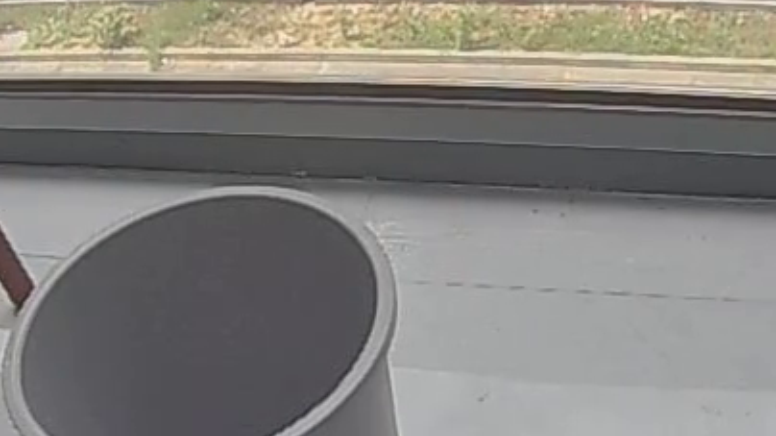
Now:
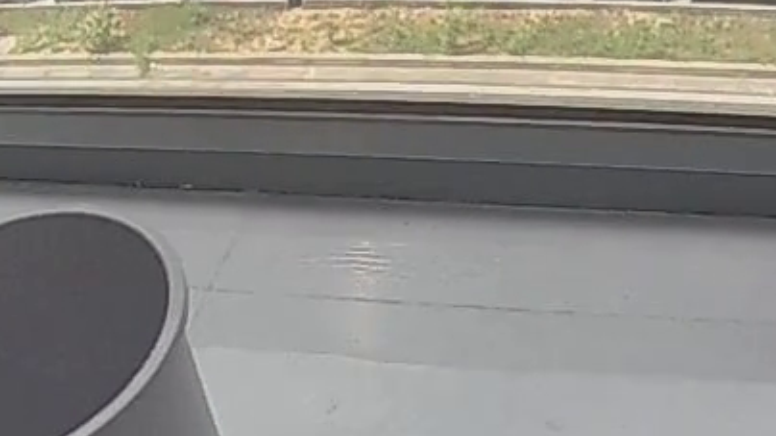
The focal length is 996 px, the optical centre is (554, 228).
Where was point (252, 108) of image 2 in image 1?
[367, 93]
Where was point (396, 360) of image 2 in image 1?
[543, 346]
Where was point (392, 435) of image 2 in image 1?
[549, 421]
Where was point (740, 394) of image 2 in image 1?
out of view
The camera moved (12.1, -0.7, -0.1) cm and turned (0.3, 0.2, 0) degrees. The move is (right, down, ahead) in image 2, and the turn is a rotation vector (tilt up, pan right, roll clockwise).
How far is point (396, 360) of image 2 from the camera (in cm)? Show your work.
Match in image 1: (543, 346)
Lens distortion: small
Corrected for the turn = (543, 346) rotated by (-0.3, -0.2, 0) degrees = (540, 351)
Parallax in x = 540 - 396 = 144 px
Pixels from centre = 540 - 554 = -14 px
Depth = (focal length × move right - pixels from centre × move ahead) / parallax = (996 × 12.1 - (-14) × (-0.1)) / 144 = (12051.6 - 1.4) / 144 = 12050.2 / 144 = 83.7 cm
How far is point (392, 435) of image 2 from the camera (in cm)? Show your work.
Match in image 1: (549, 421)
Lens distortion: small
Corrected for the turn = (549, 421) rotated by (-0.3, -0.2, 0) degrees = (546, 426)
Parallax in x = 546 - 392 = 154 px
Pixels from centre = 546 - 554 = -8 px
Depth = (focal length × move right - pixels from centre × move ahead) / parallax = (996 × 12.1 - (-8) × (-0.1)) / 154 = (12051.6 - 0.8) / 154 = 12050.8 / 154 = 78.3 cm
